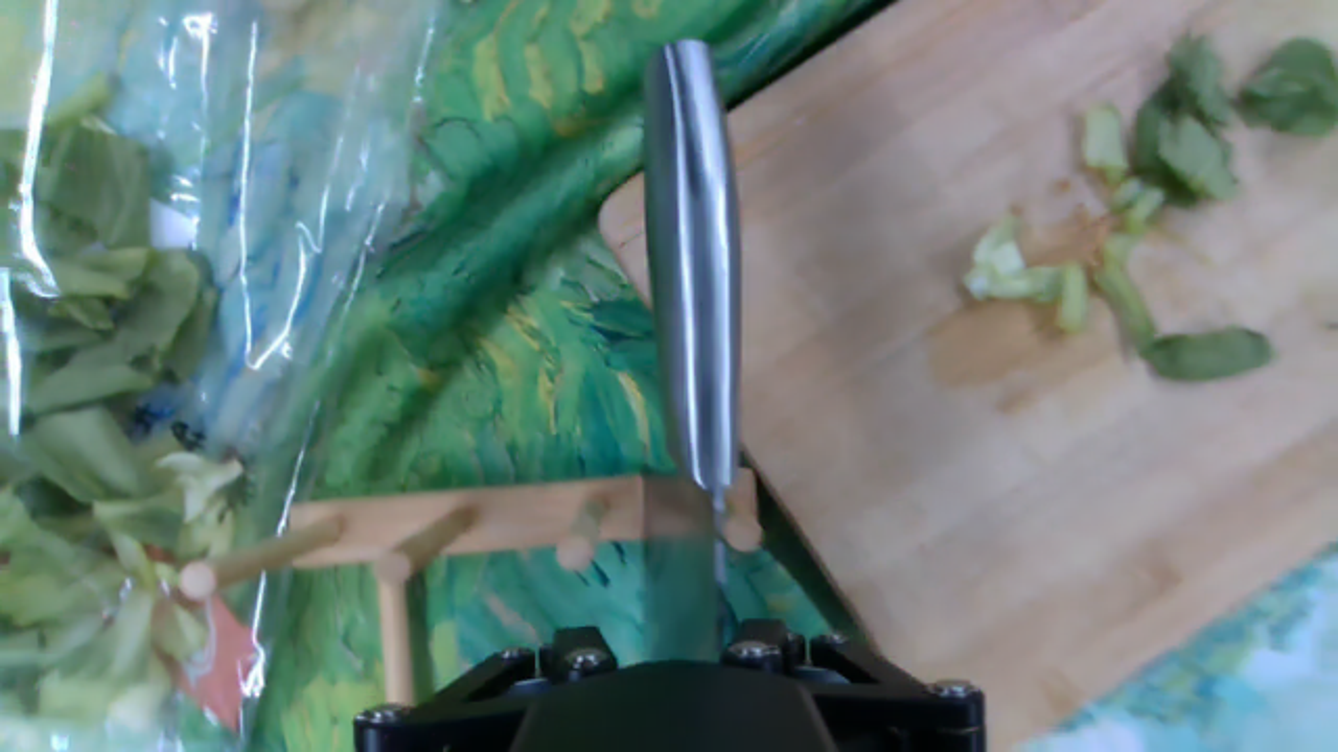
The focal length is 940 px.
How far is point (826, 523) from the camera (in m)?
0.323
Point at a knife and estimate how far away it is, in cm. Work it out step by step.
Location: (690, 166)
Edge pixels: (660, 350), (739, 349)
Apparent size = √((739 − 660)² + (350 − 349)²) = 79 px
Actual size ≈ 2.1 cm
Depth = focal length × actual size / apparent size = 940 × 2.1 / 79 = 25.0 cm
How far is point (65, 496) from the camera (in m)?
0.314
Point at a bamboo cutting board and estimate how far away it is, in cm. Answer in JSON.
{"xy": [1048, 502], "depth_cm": 32.7}
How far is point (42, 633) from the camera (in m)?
0.319
